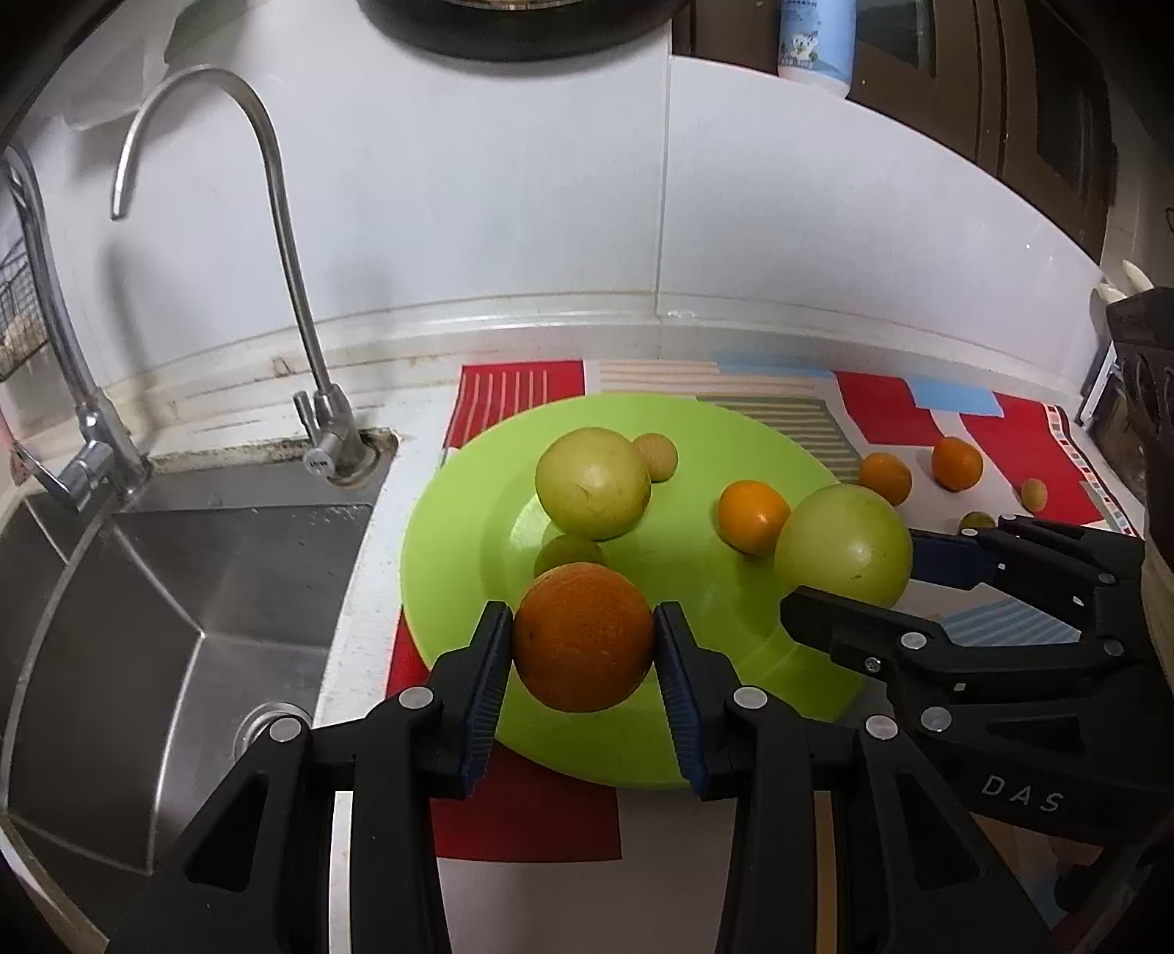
[request] Would you say the yellow-green apple is narrower than 0.074 m? Reply YES or NO.
[reply] YES
[request] What displacement of the yellow-green apple seen at (591,483), in camera-frame left/right, up/down and forward/back, would make it coincide with the lime green plate seen at (705,588)? (Unit: m) Use signs: + is right and down and forward.
[reply] 0.050, 0.046, 0.006
